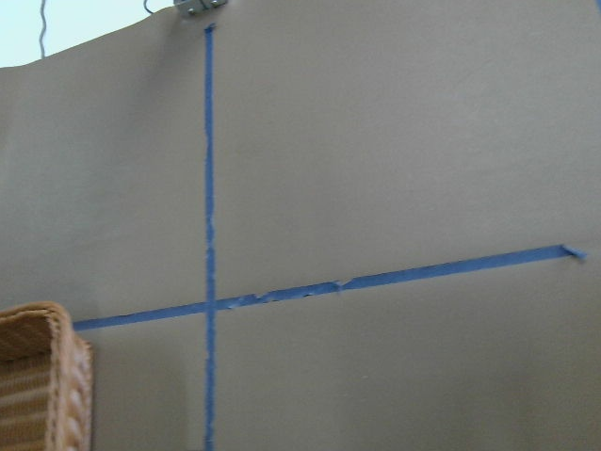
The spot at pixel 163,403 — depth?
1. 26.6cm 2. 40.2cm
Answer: 2
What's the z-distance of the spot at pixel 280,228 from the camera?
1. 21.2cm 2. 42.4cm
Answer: 2
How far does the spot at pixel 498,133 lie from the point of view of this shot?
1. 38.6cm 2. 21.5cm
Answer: 1
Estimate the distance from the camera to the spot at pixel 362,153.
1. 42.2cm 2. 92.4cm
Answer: 1
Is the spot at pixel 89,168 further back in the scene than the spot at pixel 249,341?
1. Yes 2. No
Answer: 1
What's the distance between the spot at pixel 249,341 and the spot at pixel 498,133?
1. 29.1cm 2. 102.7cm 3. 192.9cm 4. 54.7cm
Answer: 1
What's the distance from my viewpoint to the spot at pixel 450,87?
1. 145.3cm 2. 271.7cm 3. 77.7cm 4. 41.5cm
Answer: 4
